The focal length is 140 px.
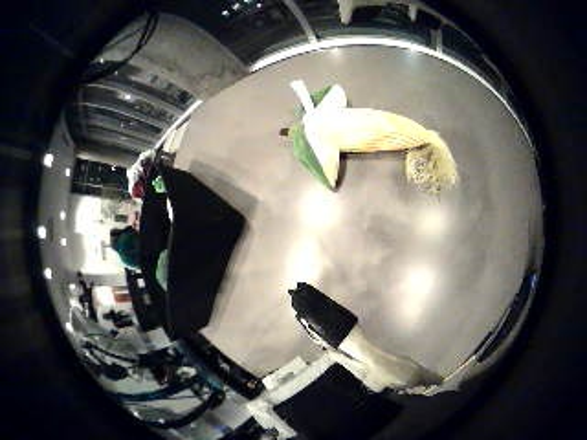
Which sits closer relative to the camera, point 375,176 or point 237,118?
point 375,176

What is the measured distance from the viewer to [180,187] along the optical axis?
0.728ft

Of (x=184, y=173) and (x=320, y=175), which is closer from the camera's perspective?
(x=320, y=175)

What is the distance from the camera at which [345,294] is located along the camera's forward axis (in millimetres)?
177

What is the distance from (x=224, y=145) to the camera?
0.331 meters

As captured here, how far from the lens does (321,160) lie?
0.163 m

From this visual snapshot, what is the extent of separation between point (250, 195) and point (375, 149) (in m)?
0.231

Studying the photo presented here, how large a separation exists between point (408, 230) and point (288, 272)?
191mm

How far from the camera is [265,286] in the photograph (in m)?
0.238

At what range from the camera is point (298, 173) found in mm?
228

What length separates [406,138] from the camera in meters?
0.122

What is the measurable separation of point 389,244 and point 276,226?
17.9 cm

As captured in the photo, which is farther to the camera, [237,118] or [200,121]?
[200,121]

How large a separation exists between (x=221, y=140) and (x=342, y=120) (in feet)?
1.156

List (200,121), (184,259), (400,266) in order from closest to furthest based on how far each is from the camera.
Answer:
(400,266)
(184,259)
(200,121)

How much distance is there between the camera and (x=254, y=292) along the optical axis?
248 mm

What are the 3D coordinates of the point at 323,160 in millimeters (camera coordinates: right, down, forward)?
(41, -71, 163)

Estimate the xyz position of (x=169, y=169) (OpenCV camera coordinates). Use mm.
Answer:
(-320, -125, 274)

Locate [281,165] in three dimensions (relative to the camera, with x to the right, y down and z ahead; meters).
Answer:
(-0.018, -0.094, 0.244)

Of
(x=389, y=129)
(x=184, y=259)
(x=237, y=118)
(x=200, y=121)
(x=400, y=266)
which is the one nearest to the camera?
(x=389, y=129)

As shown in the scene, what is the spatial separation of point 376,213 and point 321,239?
8.7 centimetres

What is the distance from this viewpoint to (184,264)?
183mm

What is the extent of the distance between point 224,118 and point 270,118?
0.690 ft
